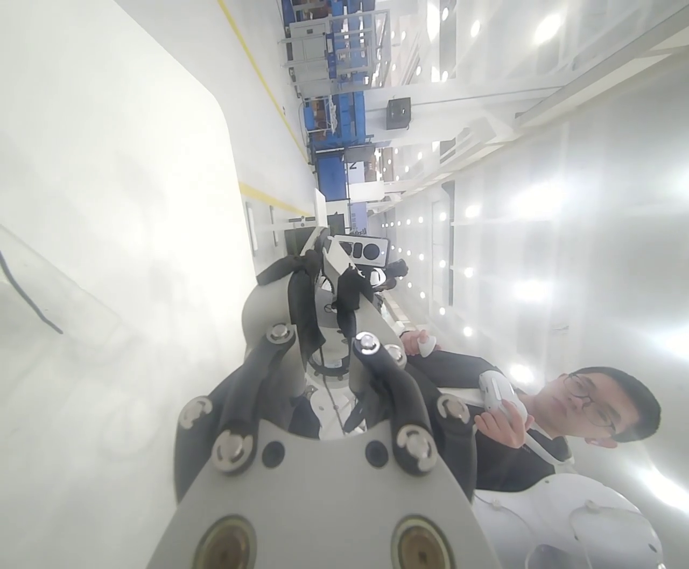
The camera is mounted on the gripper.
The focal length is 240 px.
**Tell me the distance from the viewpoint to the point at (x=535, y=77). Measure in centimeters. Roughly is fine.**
387cm

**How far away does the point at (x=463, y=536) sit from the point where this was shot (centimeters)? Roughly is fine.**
5cm

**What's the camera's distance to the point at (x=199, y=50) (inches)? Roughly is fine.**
64in

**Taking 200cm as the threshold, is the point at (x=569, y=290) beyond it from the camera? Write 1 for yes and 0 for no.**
1

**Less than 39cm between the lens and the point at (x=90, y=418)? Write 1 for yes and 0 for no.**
1

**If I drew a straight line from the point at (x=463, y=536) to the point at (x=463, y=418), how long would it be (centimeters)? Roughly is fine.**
3cm

